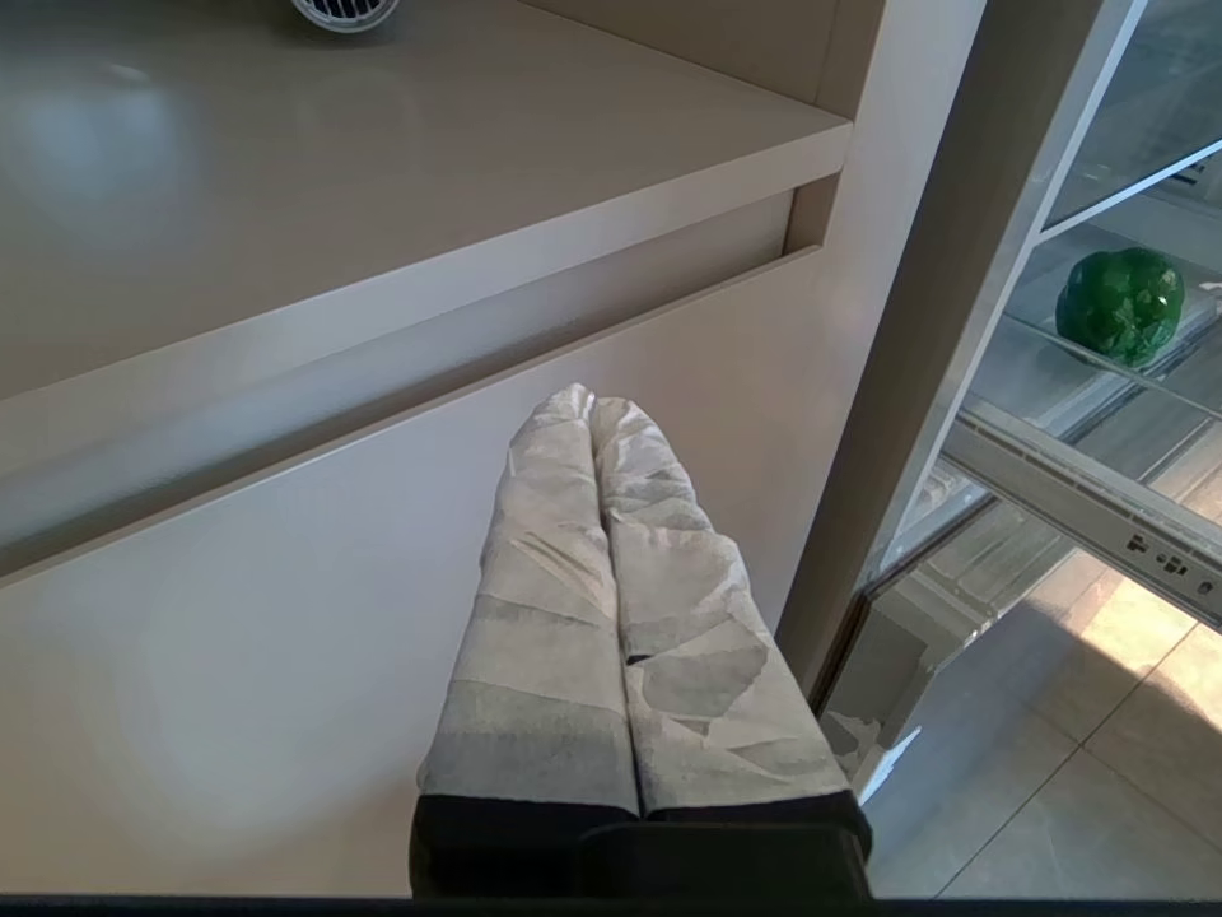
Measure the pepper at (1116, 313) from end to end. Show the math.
True size: about 8.1 cm
Edges: (1100, 354), (1144, 248)
Size in the image = sqrt((1144 - 1100)^2 + (354 - 248)^2) = 115 px
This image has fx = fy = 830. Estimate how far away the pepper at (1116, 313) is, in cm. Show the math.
Depth = focal length * true size / size in the image = 830 * 8.1 / 115 = 58.5 cm
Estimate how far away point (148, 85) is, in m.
0.322
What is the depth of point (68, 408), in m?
0.198
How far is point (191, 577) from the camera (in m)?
0.247
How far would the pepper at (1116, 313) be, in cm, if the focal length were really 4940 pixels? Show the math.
Depth = focal length * true size / size in the image = 4940 * 8.1 / 115 = 347.9 cm
